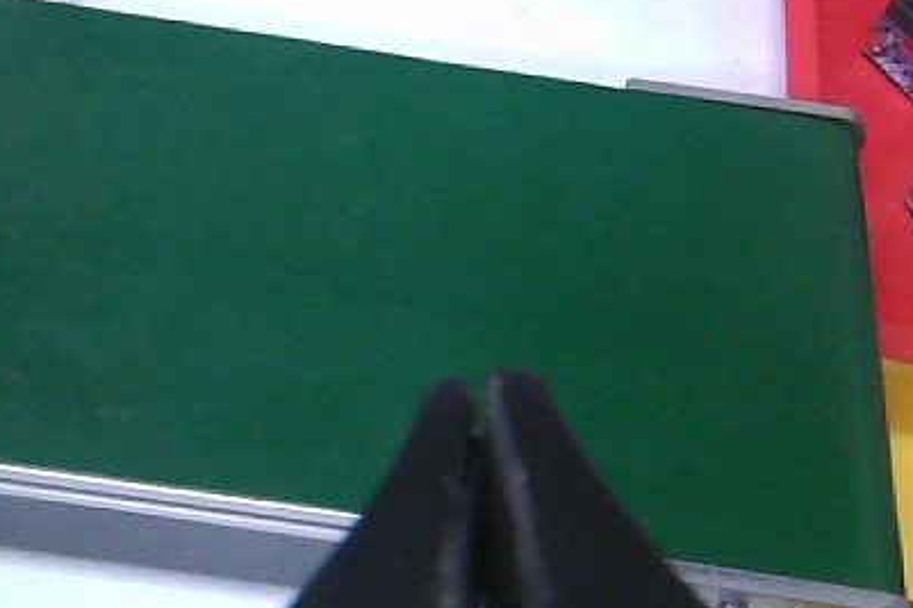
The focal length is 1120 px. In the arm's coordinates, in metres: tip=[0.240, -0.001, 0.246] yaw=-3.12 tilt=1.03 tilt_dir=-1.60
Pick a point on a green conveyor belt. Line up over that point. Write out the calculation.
Green conveyor belt: pixel (67, 240)
Where the gripper would land: below the picture
Gap right in the picture ≈ -0.108 m
Gap up in the picture ≈ 0.131 m
Picture right, in the arm's axes = (cos(yaw), sin(yaw)) = (cos(-3.12), sin(-3.12)) = (-1.000, -0.022)
Picture up, in the arm's axes = (-sin(yaw), cos(yaw)) = (0.022, -1.000)
Move = gap right × picture right + gap up × picture up = -0.108 × (-1.000, -0.022) + 0.131 × (0.022, -1.000) = (0.111, -0.129) m
New position = tip + move = (0.240, -0.001) + (0.111, -0.129) = (0.351, -0.130) m
Length of the move = √(0.111² + (-0.129)²) = 0.170 m
Lined up before moving (within 0.02 m)? 0.170 ≥ 0.02, so no
